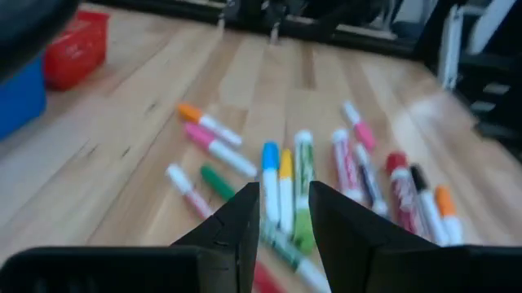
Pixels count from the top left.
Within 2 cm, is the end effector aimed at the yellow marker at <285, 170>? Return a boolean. false
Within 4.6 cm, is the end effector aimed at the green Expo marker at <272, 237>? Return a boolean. false
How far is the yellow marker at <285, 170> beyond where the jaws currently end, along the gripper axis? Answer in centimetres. ~10.7 cm
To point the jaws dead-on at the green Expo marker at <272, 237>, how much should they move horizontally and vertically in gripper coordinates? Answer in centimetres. 0.4 cm to the left and 6.0 cm down
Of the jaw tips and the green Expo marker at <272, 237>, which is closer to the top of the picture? the jaw tips
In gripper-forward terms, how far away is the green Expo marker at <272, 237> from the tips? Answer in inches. ~1.9 in
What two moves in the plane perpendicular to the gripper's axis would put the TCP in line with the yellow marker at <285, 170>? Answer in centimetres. 0.9 cm to the right and 3.8 cm down
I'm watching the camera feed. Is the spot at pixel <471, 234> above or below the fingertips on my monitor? below
